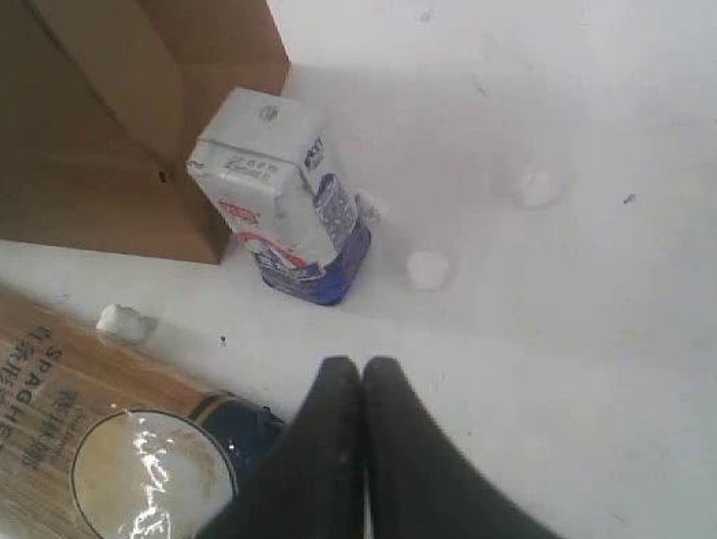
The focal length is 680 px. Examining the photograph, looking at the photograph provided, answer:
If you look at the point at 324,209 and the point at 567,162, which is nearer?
the point at 324,209

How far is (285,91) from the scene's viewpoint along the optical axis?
15.86 inches

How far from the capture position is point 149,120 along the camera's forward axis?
0.902 feet

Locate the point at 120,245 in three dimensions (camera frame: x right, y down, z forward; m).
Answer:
(-0.126, -0.013, 0.358)

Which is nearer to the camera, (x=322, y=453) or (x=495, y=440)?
(x=322, y=453)

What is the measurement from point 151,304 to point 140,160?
9.1 centimetres

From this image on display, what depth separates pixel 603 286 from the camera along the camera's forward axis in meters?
0.31

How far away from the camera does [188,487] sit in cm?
26.8

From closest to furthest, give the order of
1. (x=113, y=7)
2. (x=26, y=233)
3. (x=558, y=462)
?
(x=113, y=7) < (x=558, y=462) < (x=26, y=233)

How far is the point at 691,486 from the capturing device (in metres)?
0.27

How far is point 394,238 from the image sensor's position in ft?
1.12

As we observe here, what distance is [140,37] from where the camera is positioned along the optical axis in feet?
0.88

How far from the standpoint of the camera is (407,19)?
1.359 feet

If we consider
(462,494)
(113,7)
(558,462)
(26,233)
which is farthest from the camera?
(26,233)

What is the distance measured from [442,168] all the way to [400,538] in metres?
0.30

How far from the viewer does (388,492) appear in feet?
0.26

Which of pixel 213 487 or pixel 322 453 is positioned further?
pixel 213 487

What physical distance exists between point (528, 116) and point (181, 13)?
185mm

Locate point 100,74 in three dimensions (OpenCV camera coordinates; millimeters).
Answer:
(-94, -71, 243)

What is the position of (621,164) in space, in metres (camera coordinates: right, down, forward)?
(0.131, -0.052, 0.338)

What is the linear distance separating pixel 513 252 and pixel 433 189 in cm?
5.4

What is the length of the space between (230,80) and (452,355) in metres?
0.18

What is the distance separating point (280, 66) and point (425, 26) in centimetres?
9.2
